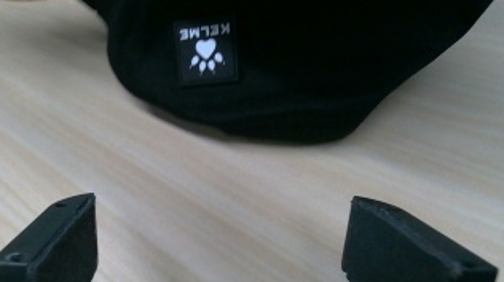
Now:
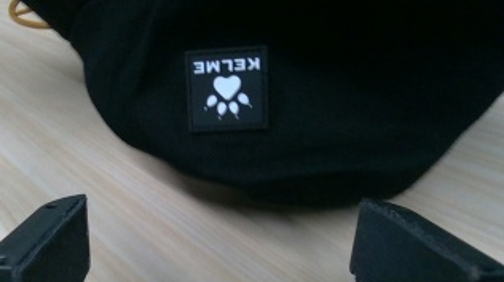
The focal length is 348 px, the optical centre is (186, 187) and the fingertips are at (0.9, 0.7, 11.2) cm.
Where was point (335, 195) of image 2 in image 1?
[295, 128]
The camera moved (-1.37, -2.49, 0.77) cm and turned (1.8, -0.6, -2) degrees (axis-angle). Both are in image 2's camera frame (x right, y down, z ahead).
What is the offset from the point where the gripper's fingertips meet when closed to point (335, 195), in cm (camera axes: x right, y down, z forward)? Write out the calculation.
Match in image 1: (295, 128)
Lens distortion: small
With the camera's turn undone = (295, 128) rotated by (-1.8, 0.6, 2) degrees = (300, 143)
Disparity in y = 143 - 195 = -52 px
Pixels from centre = 143 - 187 = -44 px
Depth = (focal length * move down - pixels from centre * move ahead) / disparity = (348 * (-2.49) - (-44) * 0.77) / (-52) = (-866.52 - (-33.88)) / (-52) = -832.64 / (-52) = 16.0 cm
Right of the camera = (x - centre x) * depth / focal length = (335 - 186) * 16.0 / 348 = 6.9 cm
Down from the camera = (y - centre y) * depth / focal length = (195 - 187) * 16.0 / 348 = 0.4 cm
Offset = (right, down, depth) - fingertips = (6.9, 0.4, 16.0) - (0.9, 0.7, 11.2) = (6.0, -0.3, 4.8) cm
Would the fingertips close on that exact spot? no
